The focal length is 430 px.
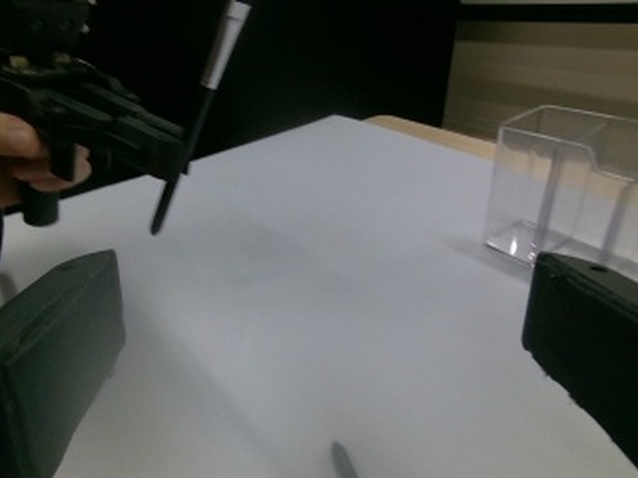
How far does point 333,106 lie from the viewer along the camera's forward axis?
112.7cm

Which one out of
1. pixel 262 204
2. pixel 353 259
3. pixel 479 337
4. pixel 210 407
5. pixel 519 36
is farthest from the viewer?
pixel 519 36

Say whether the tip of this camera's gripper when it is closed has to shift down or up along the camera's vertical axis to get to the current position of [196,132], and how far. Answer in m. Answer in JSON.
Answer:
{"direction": "up", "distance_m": 0.060}

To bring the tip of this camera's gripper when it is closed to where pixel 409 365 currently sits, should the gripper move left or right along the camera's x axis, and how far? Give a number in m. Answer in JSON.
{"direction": "right", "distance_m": 0.055}

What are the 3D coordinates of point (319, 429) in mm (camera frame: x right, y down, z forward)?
(0, 102, 232)

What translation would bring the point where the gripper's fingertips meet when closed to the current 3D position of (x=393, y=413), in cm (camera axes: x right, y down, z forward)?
(4.1, 8.8, 12.5)

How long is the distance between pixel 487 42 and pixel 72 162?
161.1 cm

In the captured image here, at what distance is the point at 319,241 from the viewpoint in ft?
1.263

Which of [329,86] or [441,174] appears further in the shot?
[329,86]

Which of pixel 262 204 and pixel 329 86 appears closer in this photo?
pixel 262 204

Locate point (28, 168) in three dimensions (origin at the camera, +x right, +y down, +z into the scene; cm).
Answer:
(-17.6, -4.3, 24.7)

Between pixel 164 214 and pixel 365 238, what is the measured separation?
0.629 feet

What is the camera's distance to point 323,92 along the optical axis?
108.5cm

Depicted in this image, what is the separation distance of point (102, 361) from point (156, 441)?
17.9 centimetres

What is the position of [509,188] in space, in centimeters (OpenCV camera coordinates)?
(13.7, -3.7, 32.5)

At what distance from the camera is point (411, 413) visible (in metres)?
0.238

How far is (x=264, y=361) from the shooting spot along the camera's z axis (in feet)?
0.895

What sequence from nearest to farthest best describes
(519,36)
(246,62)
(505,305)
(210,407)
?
(210,407) → (505,305) → (246,62) → (519,36)

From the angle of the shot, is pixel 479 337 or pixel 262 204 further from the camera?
pixel 262 204

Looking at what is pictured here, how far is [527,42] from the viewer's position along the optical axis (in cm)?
144.0

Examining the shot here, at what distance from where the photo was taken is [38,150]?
221 mm

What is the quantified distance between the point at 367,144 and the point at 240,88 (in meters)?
0.476

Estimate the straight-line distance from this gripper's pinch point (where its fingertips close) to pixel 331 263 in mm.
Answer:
243

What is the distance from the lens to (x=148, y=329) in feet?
0.990

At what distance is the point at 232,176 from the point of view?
51.8 cm

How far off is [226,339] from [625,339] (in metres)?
0.250

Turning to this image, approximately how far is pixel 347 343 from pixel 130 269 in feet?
0.671
